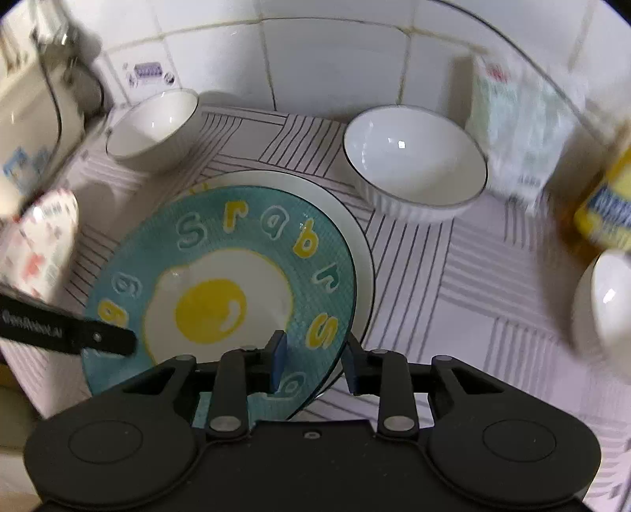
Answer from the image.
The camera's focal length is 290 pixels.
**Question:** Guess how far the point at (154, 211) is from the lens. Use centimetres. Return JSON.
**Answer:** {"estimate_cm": 27.5}

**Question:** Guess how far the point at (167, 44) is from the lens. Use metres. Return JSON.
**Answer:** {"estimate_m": 0.267}

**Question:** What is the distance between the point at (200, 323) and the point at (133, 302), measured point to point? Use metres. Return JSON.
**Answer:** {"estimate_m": 0.059}

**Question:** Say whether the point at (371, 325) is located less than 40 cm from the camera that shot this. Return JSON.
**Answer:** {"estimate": true}

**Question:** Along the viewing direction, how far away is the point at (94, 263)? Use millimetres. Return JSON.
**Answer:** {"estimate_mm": 254}

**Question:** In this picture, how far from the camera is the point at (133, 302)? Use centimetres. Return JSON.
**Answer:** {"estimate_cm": 19.6}

